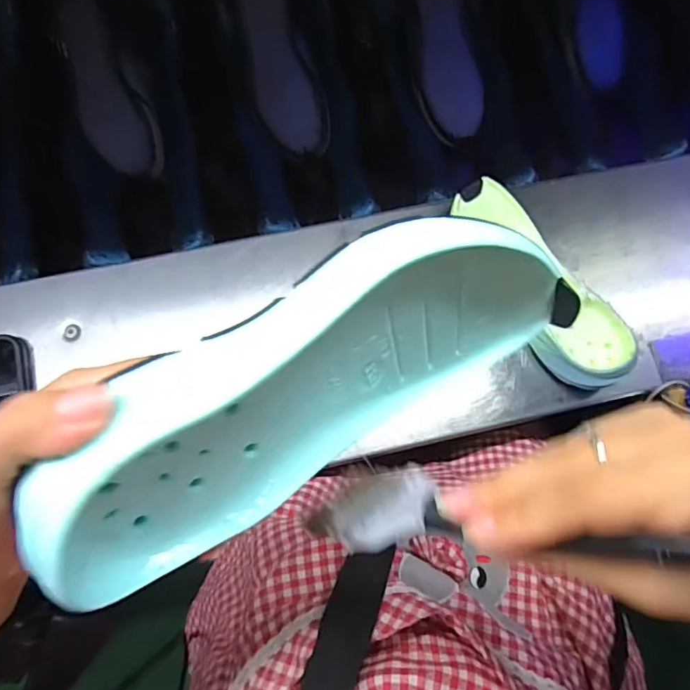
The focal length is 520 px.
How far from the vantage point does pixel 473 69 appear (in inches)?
23.82

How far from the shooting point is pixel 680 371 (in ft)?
1.668

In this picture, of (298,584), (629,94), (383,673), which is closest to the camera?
(383,673)

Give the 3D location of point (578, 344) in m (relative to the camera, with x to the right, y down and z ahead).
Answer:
(0.219, 0.000, 0.490)

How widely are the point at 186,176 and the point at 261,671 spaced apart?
0.488 m

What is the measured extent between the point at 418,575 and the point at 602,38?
651mm

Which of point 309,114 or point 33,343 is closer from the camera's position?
point 33,343

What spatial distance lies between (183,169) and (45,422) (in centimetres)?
49.7

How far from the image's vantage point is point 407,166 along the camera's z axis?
0.673 metres

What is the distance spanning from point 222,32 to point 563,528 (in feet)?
2.220

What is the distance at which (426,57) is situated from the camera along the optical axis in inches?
23.69

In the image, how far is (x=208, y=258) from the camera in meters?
0.530

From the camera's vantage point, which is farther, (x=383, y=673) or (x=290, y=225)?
(x=290, y=225)

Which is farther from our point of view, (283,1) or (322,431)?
(283,1)

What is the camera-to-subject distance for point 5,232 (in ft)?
1.963

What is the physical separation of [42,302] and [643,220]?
2.029 ft

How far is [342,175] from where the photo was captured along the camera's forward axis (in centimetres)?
60.8

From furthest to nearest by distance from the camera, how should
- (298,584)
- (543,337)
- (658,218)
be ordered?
(658,218) > (543,337) > (298,584)

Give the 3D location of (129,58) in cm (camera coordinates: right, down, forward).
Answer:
(-23.7, -31.5, 57.7)

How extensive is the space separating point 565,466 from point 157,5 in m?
0.731

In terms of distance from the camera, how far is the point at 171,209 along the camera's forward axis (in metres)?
0.591

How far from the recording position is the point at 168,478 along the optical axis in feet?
0.625

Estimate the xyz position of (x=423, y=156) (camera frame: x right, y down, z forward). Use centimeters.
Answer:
(9.8, -23.5, 65.2)
